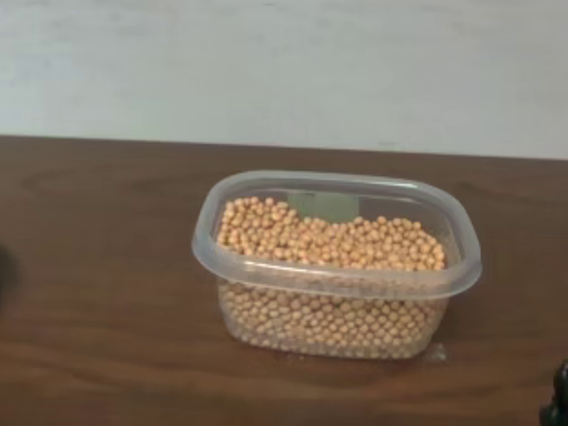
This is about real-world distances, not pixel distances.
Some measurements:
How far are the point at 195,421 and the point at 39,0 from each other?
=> 44.2 centimetres
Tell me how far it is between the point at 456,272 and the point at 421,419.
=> 7.9 centimetres
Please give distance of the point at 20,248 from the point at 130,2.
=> 26.2 centimetres
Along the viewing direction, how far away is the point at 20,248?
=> 42.9 centimetres
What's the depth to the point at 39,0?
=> 55.2 centimetres
